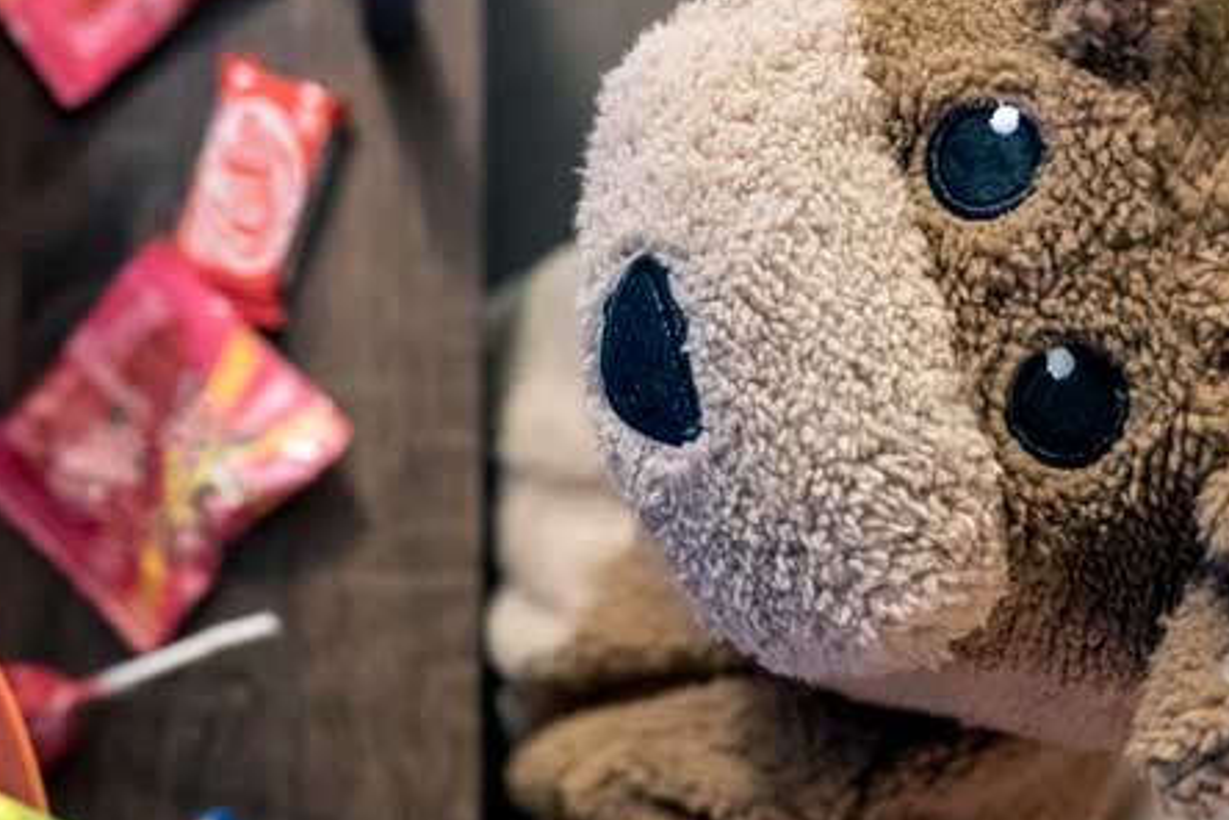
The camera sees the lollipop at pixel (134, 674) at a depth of 85.7 cm.
